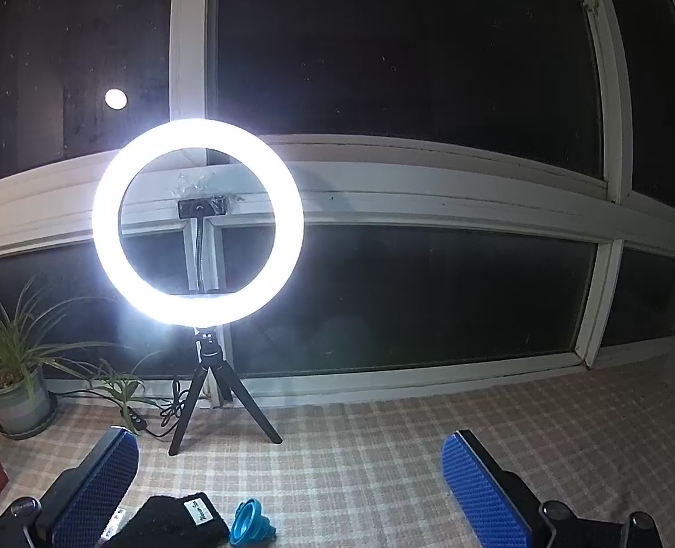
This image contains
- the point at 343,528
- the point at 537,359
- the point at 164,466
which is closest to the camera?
the point at 343,528

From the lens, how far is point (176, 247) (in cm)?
56.3

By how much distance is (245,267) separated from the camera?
594 millimetres

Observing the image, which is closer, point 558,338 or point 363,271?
point 363,271

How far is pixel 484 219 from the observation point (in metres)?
0.625

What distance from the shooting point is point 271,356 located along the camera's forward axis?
65.3 cm

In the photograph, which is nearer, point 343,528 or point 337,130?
point 343,528

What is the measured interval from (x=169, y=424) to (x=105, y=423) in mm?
131

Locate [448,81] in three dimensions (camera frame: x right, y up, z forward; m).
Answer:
(0.218, 0.367, 0.594)

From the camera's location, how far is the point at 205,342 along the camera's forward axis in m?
0.489

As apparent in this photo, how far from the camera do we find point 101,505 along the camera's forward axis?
65 mm

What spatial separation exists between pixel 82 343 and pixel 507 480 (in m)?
0.664

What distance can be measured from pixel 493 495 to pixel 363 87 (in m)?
0.626

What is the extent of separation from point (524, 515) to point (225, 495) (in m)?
0.472

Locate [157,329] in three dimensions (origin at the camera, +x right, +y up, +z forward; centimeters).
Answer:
(-32.4, -9.6, 59.0)

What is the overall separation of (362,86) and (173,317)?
481 mm

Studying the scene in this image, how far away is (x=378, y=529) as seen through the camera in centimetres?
37.2

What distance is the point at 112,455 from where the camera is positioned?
7.7cm

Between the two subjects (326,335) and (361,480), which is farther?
(326,335)

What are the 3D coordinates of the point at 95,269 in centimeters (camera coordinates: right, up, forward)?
(-42.4, 2.1, 53.9)

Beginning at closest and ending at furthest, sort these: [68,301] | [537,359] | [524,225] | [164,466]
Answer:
[164,466] → [68,301] → [524,225] → [537,359]

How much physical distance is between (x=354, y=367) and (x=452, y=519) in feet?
1.193

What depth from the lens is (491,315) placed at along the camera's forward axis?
2.406ft
